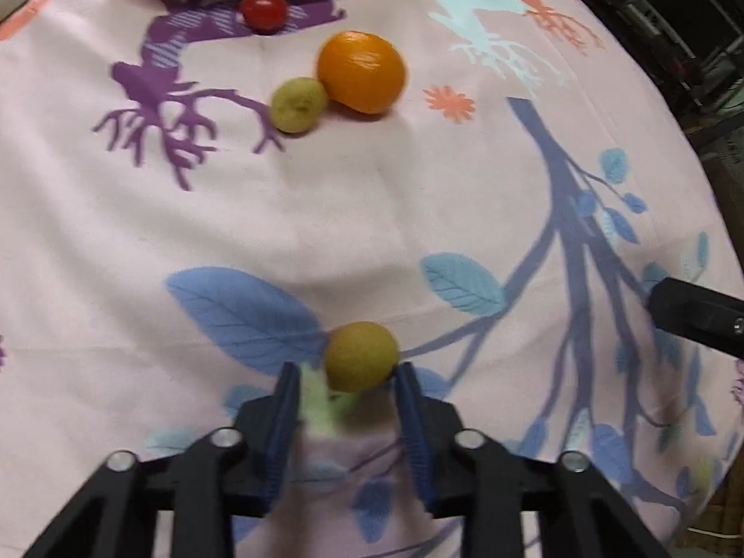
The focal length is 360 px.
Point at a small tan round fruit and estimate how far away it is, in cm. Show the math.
Pixel: (363, 353)
Opposite edges: (324, 364), (398, 347)
Apparent span = √((398 − 324)² + (364 − 347)²) = 76 px
True span ≈ 2.7 cm
Distance from the camera = focal length × true span / apparent span = 360 × 2.7 / 76 = 12.8 cm
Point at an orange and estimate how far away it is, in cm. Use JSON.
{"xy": [360, 68], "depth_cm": 14.3}
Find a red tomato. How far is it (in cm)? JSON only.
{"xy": [263, 11], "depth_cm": 16.6}
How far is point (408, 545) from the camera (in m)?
0.113
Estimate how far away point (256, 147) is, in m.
0.159
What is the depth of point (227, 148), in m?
0.157
